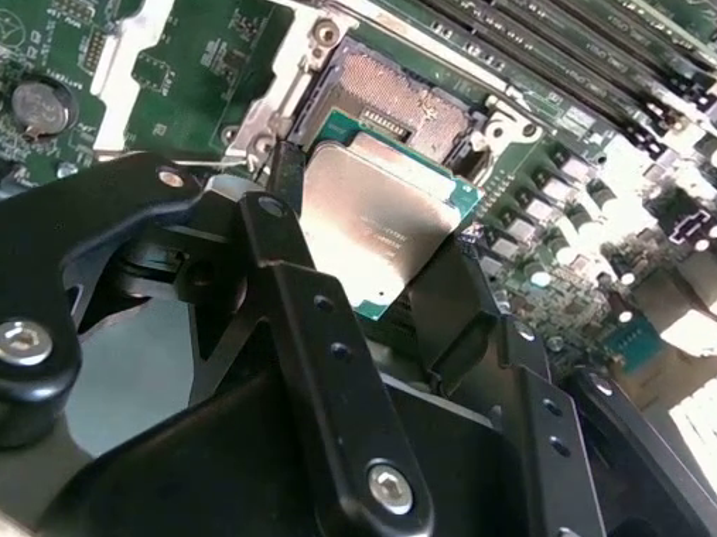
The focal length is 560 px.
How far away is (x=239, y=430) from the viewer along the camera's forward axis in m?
0.068

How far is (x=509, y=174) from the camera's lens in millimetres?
219

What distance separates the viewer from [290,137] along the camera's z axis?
20.3 cm

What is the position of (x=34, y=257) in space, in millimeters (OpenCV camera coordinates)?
(-42, -1, 70)

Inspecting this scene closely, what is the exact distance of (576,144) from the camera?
0.212m

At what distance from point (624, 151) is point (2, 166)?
24.0 centimetres

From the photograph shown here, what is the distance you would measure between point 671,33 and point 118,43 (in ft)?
0.525

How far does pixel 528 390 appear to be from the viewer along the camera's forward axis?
0.099 m

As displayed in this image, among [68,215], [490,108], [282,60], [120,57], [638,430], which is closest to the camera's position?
[68,215]

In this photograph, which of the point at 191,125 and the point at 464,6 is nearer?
the point at 464,6

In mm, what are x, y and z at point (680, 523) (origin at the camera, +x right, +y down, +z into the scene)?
(52, 41, 95)

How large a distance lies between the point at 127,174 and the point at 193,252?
0.018 m

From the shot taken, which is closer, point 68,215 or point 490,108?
point 68,215

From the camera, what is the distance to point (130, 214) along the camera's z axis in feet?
0.288

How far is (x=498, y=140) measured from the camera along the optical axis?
20.3cm

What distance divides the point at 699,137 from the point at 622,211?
0.044 meters

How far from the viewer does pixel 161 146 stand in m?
0.209

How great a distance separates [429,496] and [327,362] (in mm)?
21

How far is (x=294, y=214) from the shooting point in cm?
11.1

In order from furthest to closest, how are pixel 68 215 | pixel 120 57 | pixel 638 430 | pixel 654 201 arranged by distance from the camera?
pixel 654 201, pixel 120 57, pixel 638 430, pixel 68 215

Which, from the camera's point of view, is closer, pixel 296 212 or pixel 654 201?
pixel 296 212

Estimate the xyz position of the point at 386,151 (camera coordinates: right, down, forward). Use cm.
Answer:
(0.7, -2.9, 13.8)

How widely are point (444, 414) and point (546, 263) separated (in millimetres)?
169
